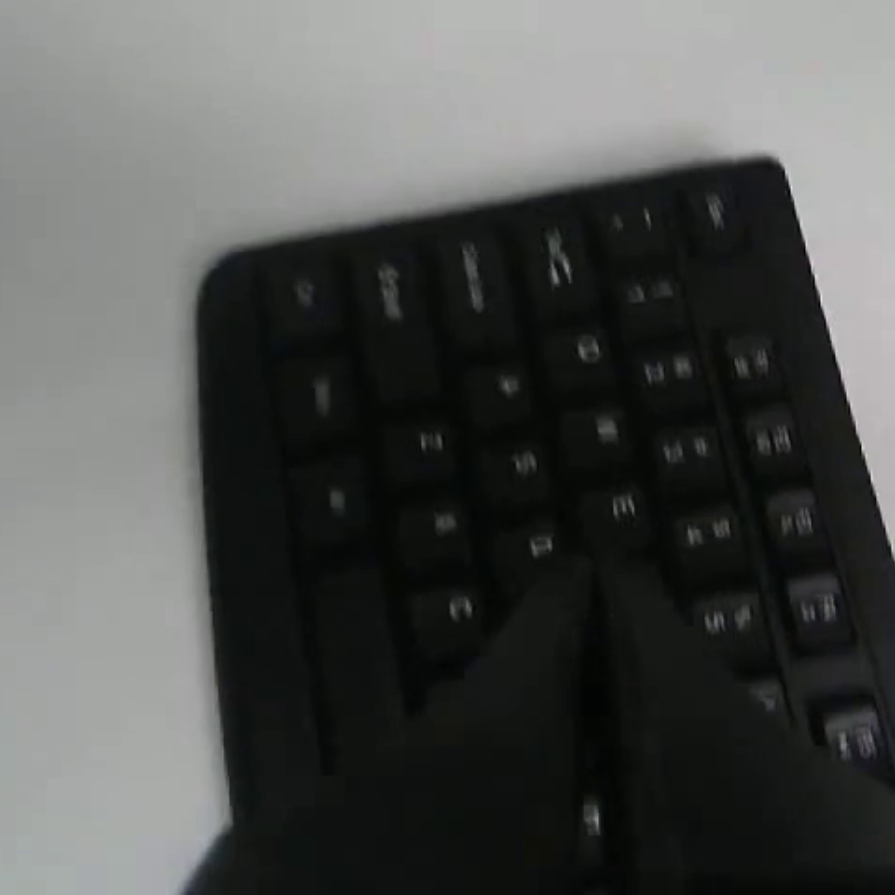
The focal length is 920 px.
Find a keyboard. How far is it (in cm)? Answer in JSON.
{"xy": [457, 399], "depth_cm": 20.1}
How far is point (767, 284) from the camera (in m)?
0.210
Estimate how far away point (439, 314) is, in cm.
20.5
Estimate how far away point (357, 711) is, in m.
0.187
